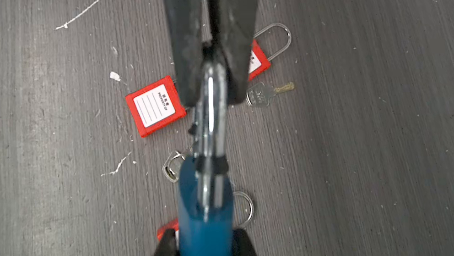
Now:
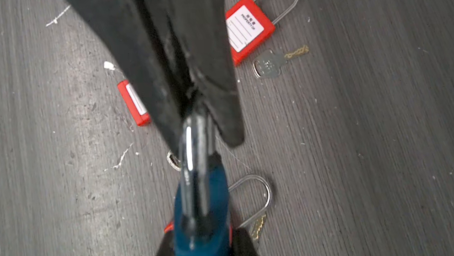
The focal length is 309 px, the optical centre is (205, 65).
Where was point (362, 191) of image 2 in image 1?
[326, 213]
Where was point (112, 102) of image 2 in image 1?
[115, 111]
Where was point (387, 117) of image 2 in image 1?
[351, 152]
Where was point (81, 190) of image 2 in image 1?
[75, 192]
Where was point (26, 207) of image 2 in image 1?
[17, 205]
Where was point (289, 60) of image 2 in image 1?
[277, 94]
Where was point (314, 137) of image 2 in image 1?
[292, 163]
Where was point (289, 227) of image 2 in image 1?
[264, 240]
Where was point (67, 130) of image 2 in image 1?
[67, 133]
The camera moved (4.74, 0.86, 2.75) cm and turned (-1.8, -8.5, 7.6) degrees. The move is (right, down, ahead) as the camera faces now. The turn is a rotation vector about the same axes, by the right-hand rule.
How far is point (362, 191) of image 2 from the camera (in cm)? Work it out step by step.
Match in image 1: (326, 213)
Lens distortion: small, but non-square pixels can throw off triangulation
Depth by eye ~ 25.2 cm
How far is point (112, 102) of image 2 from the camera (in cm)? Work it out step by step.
Match in image 1: (115, 111)
Lens distortion: small
Corrected for the turn = (115, 111) rotated by (1.8, 8.5, -7.6) degrees = (169, 108)
Parallax in x = 169 - 112 = 57 px
Pixels from centre = 169 - 205 = -36 px
Depth = (focal length * move right - pixels from centre * move ahead) / parallax = (309 * 4.74 - (-36) * 2.75) / 57 = (1464.66 - (-99)) / 57 = 1563.66 / 57 = 27.4 cm
